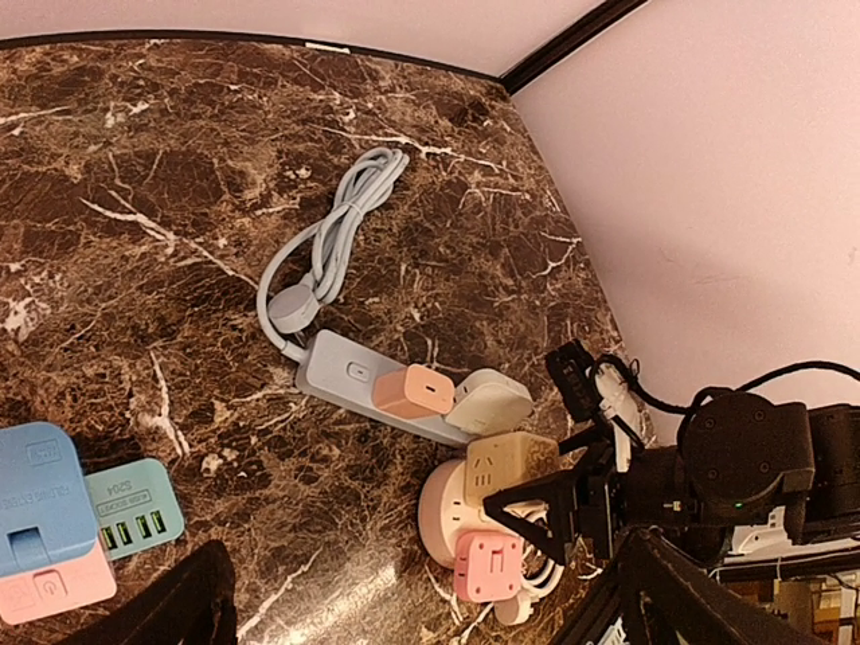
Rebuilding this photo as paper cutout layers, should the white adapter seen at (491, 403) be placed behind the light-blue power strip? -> yes
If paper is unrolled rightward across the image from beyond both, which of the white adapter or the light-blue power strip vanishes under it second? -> the white adapter
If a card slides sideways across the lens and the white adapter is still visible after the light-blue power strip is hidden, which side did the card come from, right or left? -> left
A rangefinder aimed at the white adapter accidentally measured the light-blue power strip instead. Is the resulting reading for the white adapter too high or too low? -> too low
